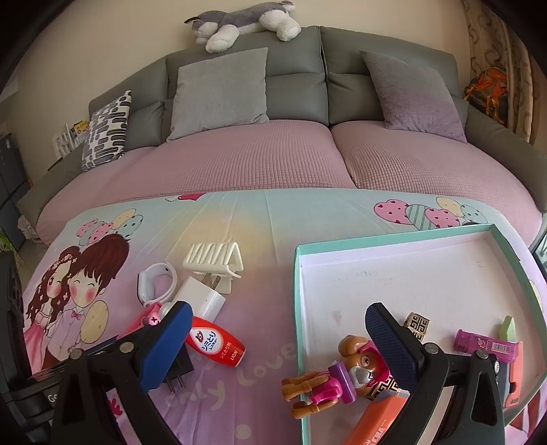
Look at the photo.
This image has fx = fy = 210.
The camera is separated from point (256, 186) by 0.382 meters.
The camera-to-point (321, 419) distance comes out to 0.111 meters.
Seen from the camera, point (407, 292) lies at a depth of 0.172 meters.
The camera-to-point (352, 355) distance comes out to 0.116 meters.
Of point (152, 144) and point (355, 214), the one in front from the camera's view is point (355, 214).
